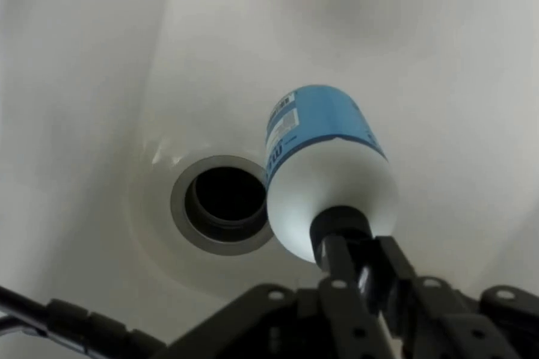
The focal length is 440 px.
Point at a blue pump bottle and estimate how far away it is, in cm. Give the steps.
Pixel: (332, 162)
Opposite edges: (266, 191), (379, 145)
Apparent span = √((379 − 266)² + (191 − 145)²) = 122 px
Actual span ≈ 5.5 cm
Depth = focal length × actual span / apparent span = 440 × 5.5 / 122 = 19.8 cm
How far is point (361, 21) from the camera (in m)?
0.357
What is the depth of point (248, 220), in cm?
47.3
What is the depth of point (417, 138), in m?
0.405
